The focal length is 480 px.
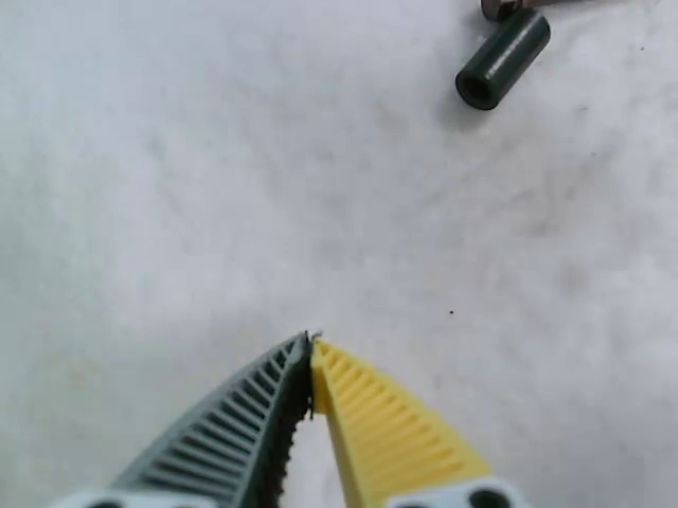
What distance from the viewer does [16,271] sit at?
16.2 centimetres

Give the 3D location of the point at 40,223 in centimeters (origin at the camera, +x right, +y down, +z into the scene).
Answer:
(-10.4, -1.1, 16.7)

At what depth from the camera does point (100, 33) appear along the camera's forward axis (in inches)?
7.48

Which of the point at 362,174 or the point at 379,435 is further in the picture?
the point at 362,174

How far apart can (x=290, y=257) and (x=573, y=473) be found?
107 millimetres

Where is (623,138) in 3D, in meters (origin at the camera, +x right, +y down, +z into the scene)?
(0.100, -0.042, 0.171)

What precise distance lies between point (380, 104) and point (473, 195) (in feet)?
0.16

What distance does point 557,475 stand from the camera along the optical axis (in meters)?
0.14

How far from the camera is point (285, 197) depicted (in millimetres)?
167

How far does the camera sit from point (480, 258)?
15.9cm

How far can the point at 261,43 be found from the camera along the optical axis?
18.6 centimetres

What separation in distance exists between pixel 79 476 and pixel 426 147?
15.3 cm

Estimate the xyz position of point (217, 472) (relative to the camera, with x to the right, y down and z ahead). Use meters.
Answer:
(-0.022, 0.038, 0.085)

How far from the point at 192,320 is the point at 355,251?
0.06 metres

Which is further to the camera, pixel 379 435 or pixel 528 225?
pixel 528 225

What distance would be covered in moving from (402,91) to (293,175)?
5.2cm

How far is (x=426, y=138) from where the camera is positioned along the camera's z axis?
0.17m

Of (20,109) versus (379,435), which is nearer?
(379,435)

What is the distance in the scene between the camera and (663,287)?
0.15 meters

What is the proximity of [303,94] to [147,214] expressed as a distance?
0.07m

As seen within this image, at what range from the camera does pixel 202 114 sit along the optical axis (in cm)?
17.7
